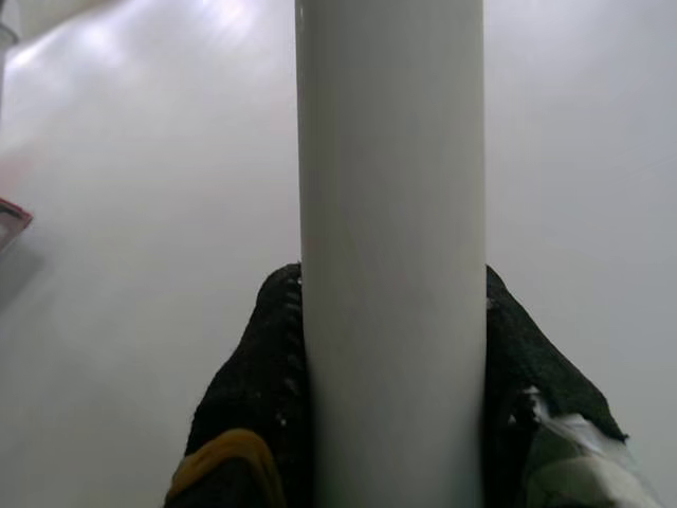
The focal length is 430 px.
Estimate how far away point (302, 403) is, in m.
0.060
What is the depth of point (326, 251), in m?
0.061
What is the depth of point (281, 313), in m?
0.069
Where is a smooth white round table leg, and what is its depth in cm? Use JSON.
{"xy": [391, 212], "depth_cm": 5.6}
